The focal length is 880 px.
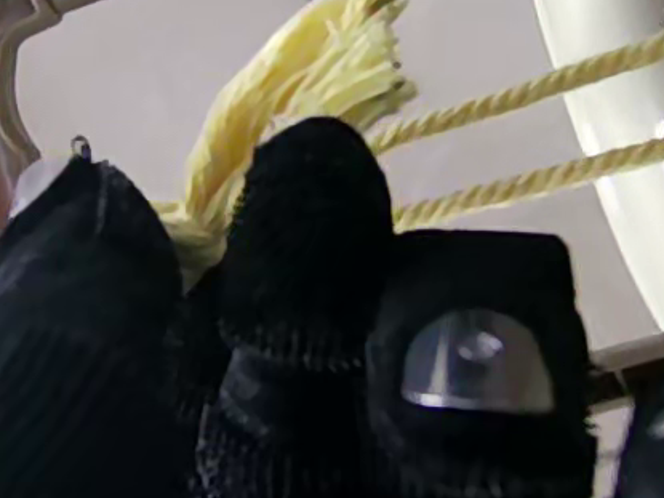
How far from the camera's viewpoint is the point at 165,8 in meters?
0.380

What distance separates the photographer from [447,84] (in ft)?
1.333

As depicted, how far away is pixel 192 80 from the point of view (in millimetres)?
381

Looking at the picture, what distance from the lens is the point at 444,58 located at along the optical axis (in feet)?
1.332

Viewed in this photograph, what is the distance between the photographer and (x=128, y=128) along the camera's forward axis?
38.3 cm
